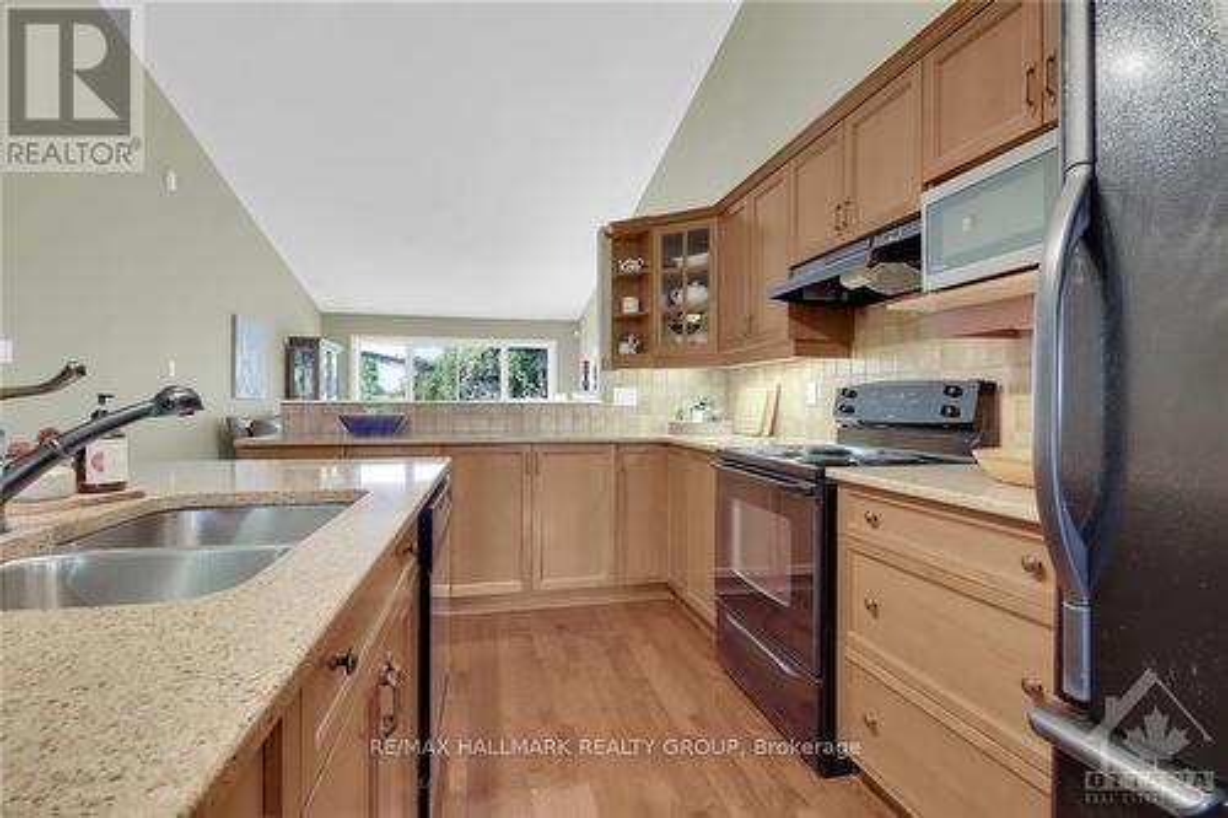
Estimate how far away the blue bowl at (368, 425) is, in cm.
317.2
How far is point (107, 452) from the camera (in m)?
1.207
